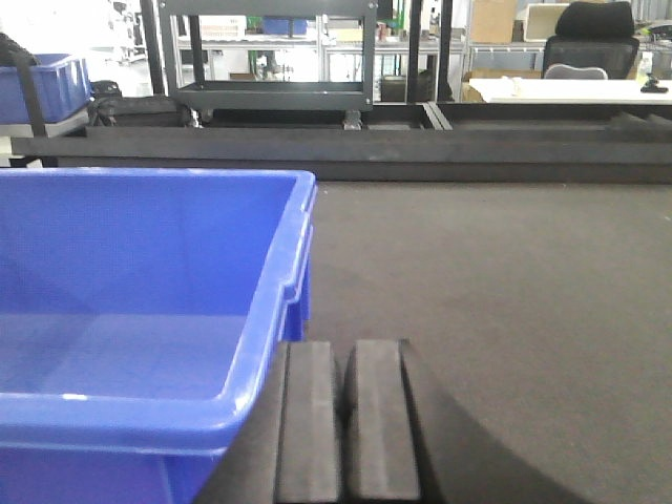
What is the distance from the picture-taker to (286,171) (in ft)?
1.743

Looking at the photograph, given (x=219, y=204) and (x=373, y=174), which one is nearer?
(x=219, y=204)

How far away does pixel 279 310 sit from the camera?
298mm

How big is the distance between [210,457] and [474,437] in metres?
0.187

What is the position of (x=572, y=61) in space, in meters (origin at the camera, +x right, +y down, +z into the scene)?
(1.312, -0.963, 2.897)

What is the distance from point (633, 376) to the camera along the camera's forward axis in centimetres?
50.3

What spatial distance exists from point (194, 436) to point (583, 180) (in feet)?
3.249

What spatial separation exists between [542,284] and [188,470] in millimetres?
547

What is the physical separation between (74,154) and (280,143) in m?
0.417

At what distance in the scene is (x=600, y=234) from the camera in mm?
805

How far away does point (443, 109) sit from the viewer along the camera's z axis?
1.908m

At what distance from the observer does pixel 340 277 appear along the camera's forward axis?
2.250 feet

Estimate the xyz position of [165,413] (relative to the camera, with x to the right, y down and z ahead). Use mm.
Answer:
(-72, 75, 221)

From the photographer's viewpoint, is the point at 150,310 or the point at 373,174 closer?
the point at 150,310

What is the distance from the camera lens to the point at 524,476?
7.0 centimetres

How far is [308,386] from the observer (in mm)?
94

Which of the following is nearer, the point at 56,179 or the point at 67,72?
the point at 56,179

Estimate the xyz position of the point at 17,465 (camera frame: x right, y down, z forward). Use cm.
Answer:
(-14.4, 10.5, 23.8)

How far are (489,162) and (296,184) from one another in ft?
2.067

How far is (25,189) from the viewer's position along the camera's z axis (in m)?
0.533

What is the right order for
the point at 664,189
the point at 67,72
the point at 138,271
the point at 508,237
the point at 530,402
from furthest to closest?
the point at 67,72 → the point at 664,189 → the point at 508,237 → the point at 138,271 → the point at 530,402

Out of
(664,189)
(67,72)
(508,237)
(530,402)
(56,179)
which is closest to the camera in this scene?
(530,402)

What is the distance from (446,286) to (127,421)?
0.503m
